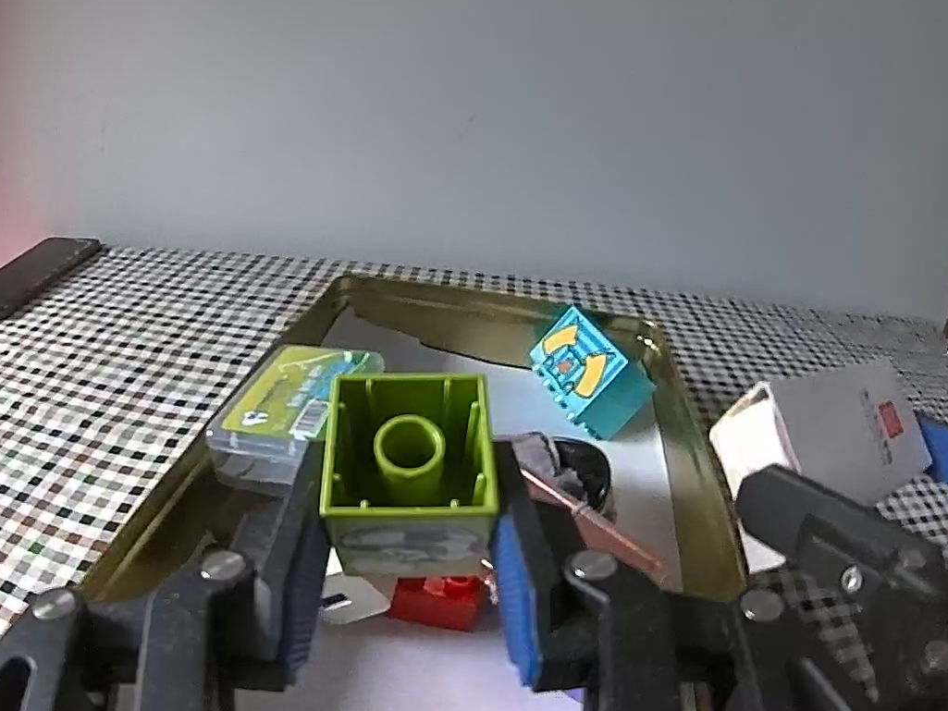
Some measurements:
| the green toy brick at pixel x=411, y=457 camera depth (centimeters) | 11 |
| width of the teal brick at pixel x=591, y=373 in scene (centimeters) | 4 |
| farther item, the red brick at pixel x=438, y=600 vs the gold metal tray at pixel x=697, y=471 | gold metal tray |
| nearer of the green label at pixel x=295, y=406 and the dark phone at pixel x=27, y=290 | green label |
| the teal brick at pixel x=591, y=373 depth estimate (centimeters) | 27 |
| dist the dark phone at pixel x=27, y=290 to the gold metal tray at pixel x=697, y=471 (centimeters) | 48 |
